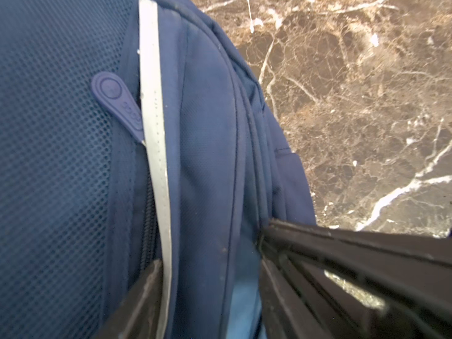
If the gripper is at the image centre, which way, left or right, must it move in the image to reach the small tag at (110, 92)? Left
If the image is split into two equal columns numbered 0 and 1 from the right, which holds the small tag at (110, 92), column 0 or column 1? Column 1
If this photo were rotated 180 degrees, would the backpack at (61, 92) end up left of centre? No
